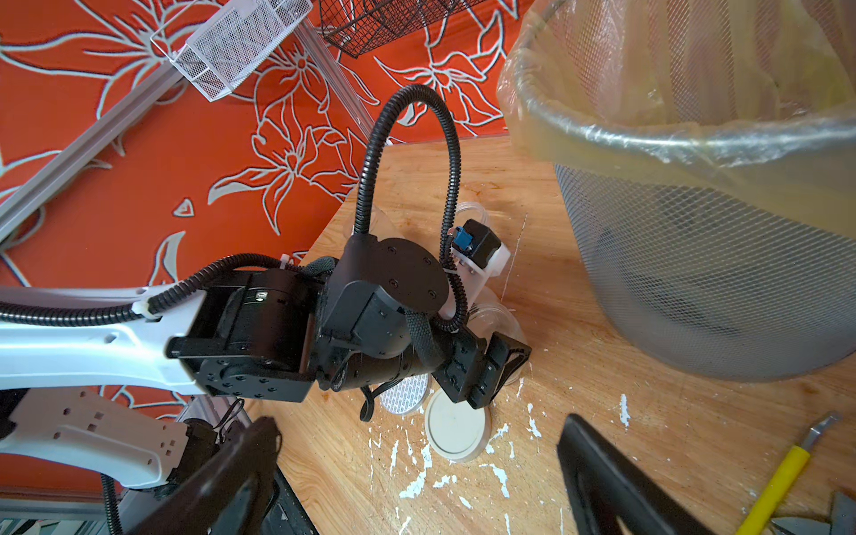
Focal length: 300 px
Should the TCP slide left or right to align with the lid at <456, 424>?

right

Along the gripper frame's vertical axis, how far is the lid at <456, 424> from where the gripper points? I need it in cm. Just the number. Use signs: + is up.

-25

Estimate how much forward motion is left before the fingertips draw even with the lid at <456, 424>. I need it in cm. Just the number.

19

